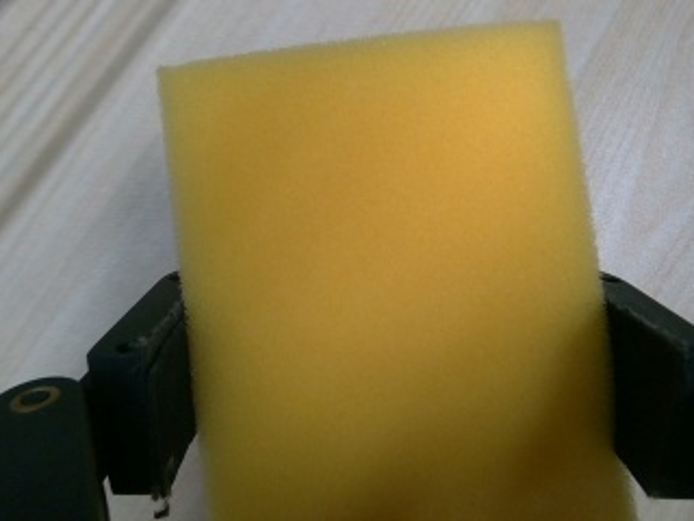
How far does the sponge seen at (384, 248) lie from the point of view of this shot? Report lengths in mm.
73 millimetres
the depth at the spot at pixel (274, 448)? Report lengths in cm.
7.5 centimetres
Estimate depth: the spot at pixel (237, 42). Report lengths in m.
0.131 metres
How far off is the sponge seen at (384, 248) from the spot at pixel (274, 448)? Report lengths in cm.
3.6 centimetres
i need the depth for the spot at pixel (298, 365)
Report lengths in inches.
2.9 inches
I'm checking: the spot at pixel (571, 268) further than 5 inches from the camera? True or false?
False
